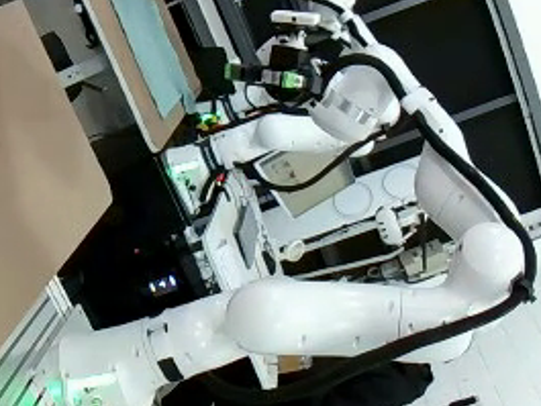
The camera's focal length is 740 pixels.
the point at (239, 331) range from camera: 1051 mm
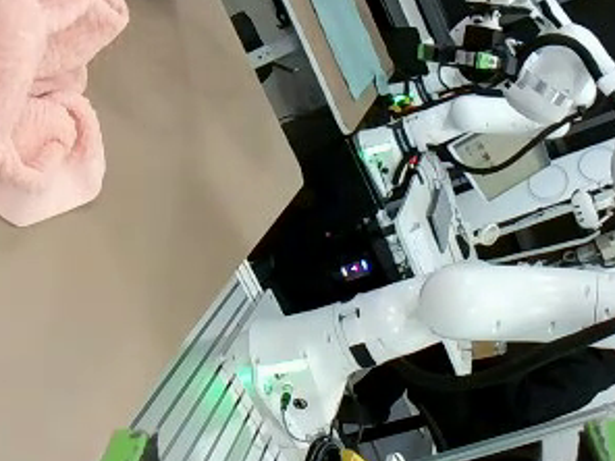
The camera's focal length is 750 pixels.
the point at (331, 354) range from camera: 1109 mm
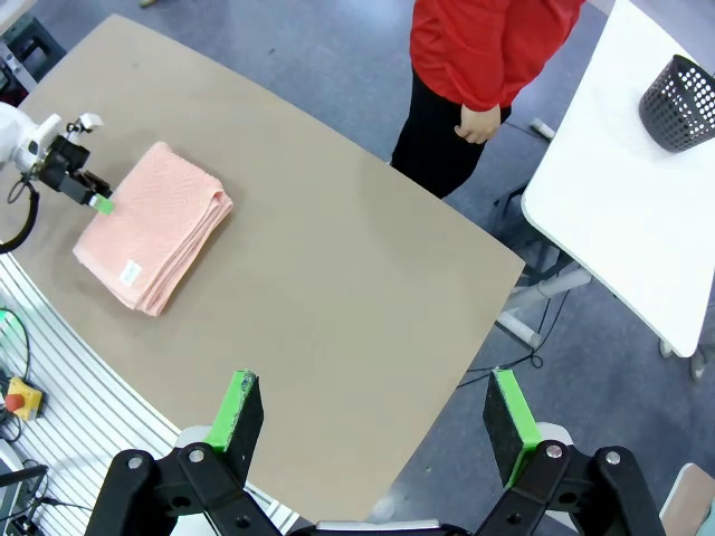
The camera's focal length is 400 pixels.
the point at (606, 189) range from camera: 796 mm
